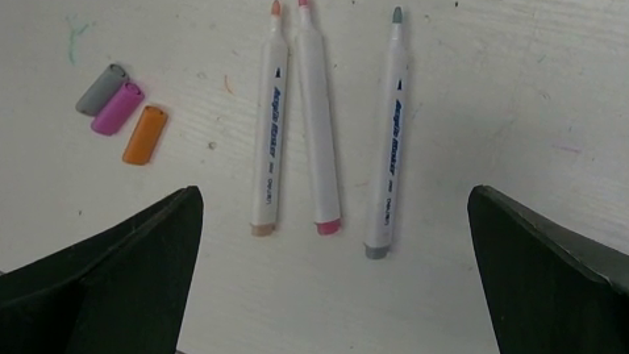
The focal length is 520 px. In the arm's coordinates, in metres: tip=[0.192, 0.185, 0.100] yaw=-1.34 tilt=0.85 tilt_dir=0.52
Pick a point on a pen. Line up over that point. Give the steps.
Pen: pixel (395, 86)
Spot straight below the gripper: (397, 141)
Error right in the picture ~ -0.001 m
Error up in the picture ~ 0.025 m
Picture right, in the arm's axes = (cos(yaw), sin(yaw)) = (cos(-1.34), sin(-1.34)) = (0.229, -0.973)
Picture up, in the arm's axes = (-sin(yaw), cos(yaw)) = (0.973, 0.229)
Move = error right * picture right + error up * picture up = -0.001 * (0.229, -0.973) + 0.025 * (0.973, 0.229) = (0.024, 0.007) m
New position = tip + move = (0.192, 0.185) + (0.024, 0.007) = (0.216, 0.192) m
Distance to move = sqrt(0.024**2 + 0.007**2) = 0.025 m
Already lined up (within 0.02 m)? 0.025 >= 0.02, so no
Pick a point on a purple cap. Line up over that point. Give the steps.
Purple cap: pixel (128, 99)
Spot straight below the gripper: (397, 141)
Error right in the picture ~ -0.141 m
Error up in the picture ~ 0.017 m
Picture right, in the arm's axes = (cos(yaw), sin(yaw)) = (cos(-1.34), sin(-1.34)) = (0.229, -0.973)
Picture up, in the arm's axes = (-sin(yaw), cos(yaw)) = (0.973, 0.229)
Move = error right * picture right + error up * picture up = -0.141 * (0.229, -0.973) + 0.017 * (0.973, 0.229) = (-0.016, 0.141) m
New position = tip + move = (0.192, 0.185) + (-0.016, 0.141) = (0.176, 0.326) m
Distance to move = sqrt((-0.016)**2 + 0.141**2) = 0.142 m
Already lined up (within 0.02 m)? 0.142 >= 0.02, so no
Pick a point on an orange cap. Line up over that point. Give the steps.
Orange cap: pixel (151, 120)
Spot straight below the gripper: (397, 141)
Error right in the picture ~ -0.125 m
Error up in the picture ~ 0.007 m
Picture right, in the arm's axes = (cos(yaw), sin(yaw)) = (cos(-1.34), sin(-1.34)) = (0.229, -0.973)
Picture up, in the arm's axes = (-sin(yaw), cos(yaw)) = (0.973, 0.229)
Move = error right * picture right + error up * picture up = -0.125 * (0.229, -0.973) + 0.007 * (0.973, 0.229) = (-0.022, 0.123) m
New position = tip + move = (0.192, 0.185) + (-0.022, 0.123) = (0.170, 0.308) m
Distance to move = sqrt((-0.022)**2 + 0.123**2) = 0.125 m
Already lined up (within 0.02 m)? 0.125 >= 0.02, so no
